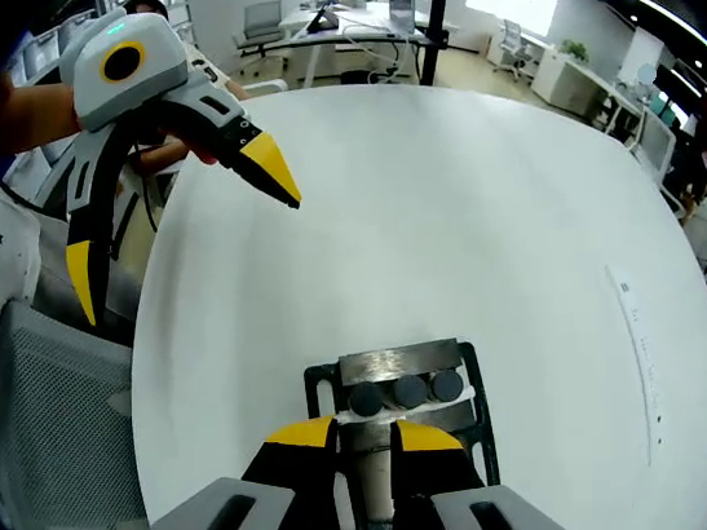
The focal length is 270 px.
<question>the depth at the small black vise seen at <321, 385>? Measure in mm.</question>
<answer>about 194 millimetres</answer>
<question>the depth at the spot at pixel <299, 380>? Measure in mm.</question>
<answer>about 198 millimetres</answer>
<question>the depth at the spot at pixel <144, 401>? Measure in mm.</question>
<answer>about 178 millimetres</answer>
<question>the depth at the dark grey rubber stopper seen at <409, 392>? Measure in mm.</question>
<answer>about 135 millimetres</answer>
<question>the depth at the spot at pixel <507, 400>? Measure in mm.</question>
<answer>about 185 millimetres</answer>
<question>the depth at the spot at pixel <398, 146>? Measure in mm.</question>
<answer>about 350 millimetres</answer>
